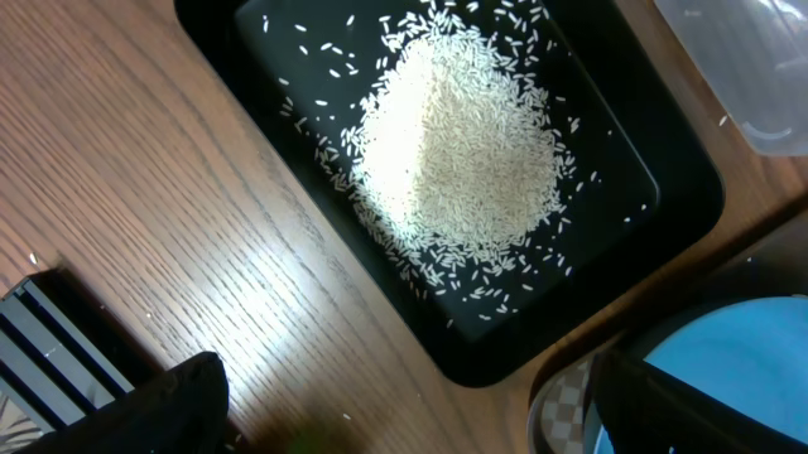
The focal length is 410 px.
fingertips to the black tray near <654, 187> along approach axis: 0.175 metres
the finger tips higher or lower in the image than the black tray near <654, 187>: lower
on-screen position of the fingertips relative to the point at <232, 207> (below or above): below
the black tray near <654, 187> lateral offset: 0.159 metres to the right
